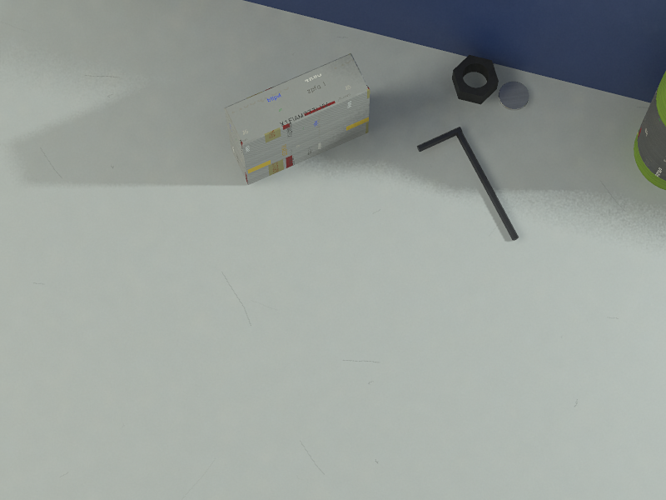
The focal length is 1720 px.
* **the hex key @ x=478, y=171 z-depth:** 108.1 centimeters
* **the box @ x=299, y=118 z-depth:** 102.0 centimeters
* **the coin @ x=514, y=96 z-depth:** 109.8 centimeters
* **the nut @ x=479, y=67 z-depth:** 109.8 centimeters
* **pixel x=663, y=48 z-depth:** 102.2 centimeters
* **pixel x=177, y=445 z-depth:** 103.3 centimeters
